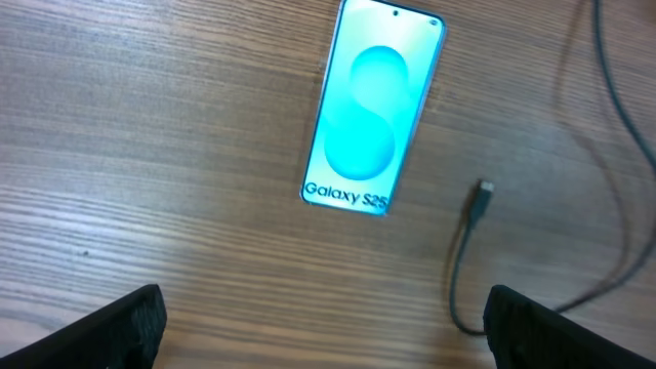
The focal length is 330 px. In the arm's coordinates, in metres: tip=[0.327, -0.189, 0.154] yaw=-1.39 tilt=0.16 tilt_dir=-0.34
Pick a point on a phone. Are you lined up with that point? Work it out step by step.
Phone: pixel (387, 37)
Going straight down, the gripper lands at: (310, 163)
Gap right in the picture ~ 0.051 m
Gap up in the picture ~ 0.086 m
Picture right, in the arm's axes = (cos(yaw), sin(yaw)) = (cos(-1.39), sin(-1.39)) = (0.180, -0.984)
Picture up, in the arm's axes = (-sin(yaw), cos(yaw)) = (0.984, 0.180)
Move = gap right * picture right + gap up * picture up = 0.051 * (0.180, -0.984) + 0.086 * (0.984, 0.180) = (0.094, -0.035) m
New position = tip + move = (0.327, -0.189) + (0.094, -0.035) = (0.421, -0.224) m
Length of the move = sqrt(0.094**2 + (-0.035)**2) = 0.100 m
Lined up (within 0.02 m)? 0.100 >= 0.02, so no
